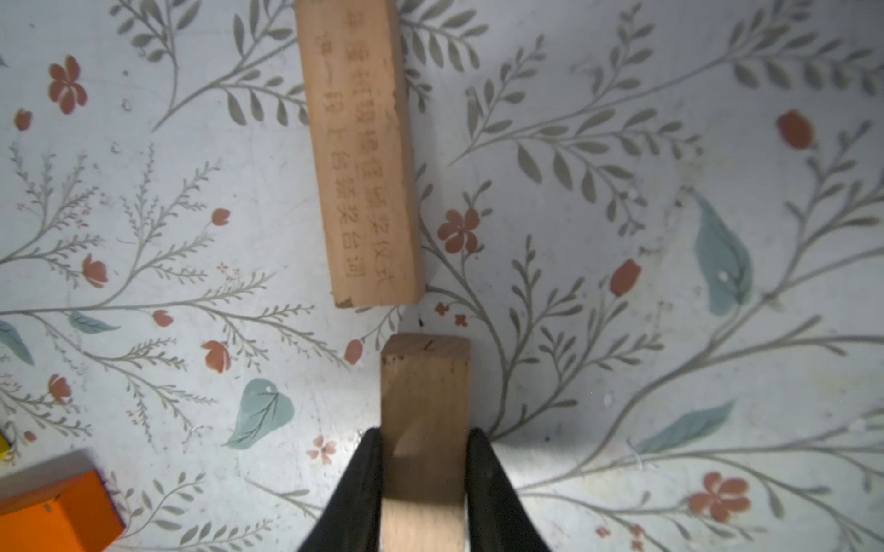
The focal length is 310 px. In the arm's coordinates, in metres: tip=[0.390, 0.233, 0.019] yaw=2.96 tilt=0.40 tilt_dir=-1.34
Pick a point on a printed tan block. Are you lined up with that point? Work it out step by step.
Printed tan block: pixel (364, 158)
Where the gripper would land: (430, 447)
Offset right in the picture ~ -0.017 m
Offset up in the picture ~ 0.079 m
Picture right, in the arm's axes = (cos(yaw), sin(yaw)) = (cos(2.96), sin(2.96)) = (-0.984, 0.181)
Picture up, in the arm's axes = (-sin(yaw), cos(yaw)) = (-0.181, -0.984)
Move = offset right * picture right + offset up * picture up = -0.017 * (-0.984, 0.181) + 0.079 * (-0.181, -0.984) = (0.002, -0.081) m
Target = tip + move = (0.390, 0.233) + (0.002, -0.081) = (0.392, 0.152) m
Distance to move = sqrt(0.002**2 + (-0.081)**2) = 0.081 m
Lined up (within 0.02 m)? 0.081 >= 0.02, so no
